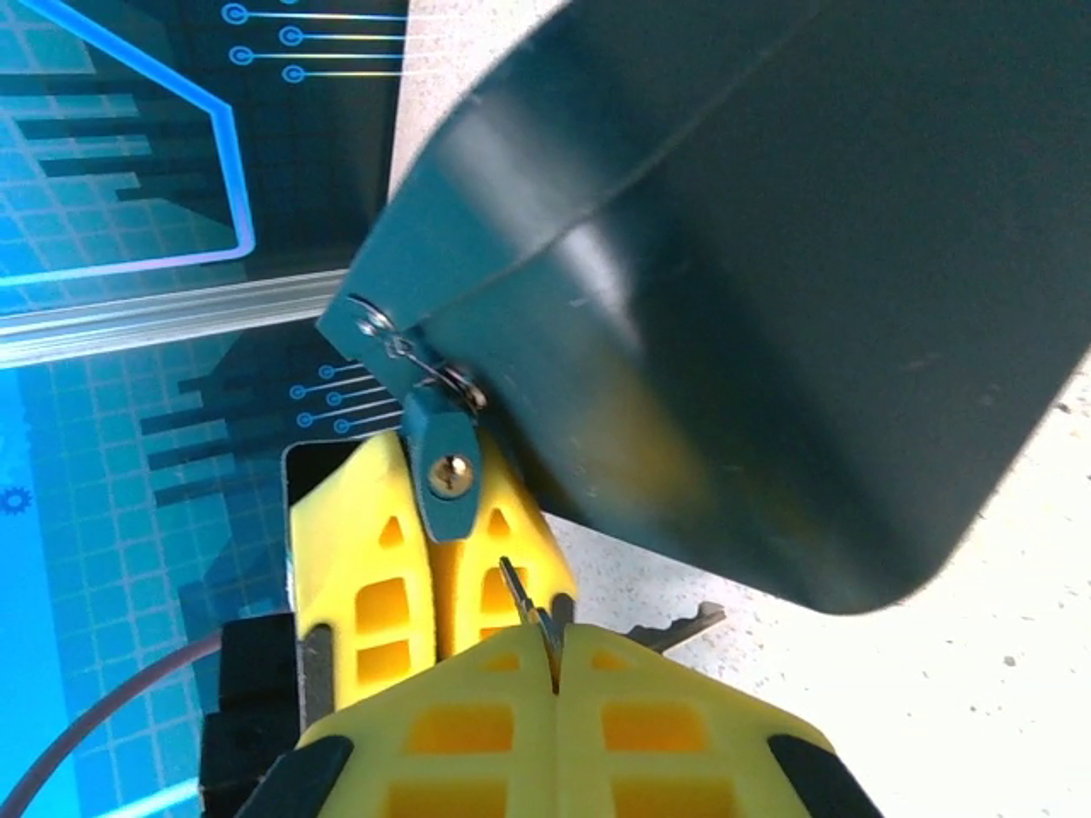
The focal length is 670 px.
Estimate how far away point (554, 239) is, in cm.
6.9
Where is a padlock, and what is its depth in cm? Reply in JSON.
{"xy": [444, 435], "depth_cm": 12.2}
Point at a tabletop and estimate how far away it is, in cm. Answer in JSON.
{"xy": [955, 682], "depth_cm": 19.5}
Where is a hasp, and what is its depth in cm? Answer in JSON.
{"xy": [384, 333], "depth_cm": 14.3}
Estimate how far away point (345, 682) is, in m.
0.125
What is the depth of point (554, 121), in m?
0.062
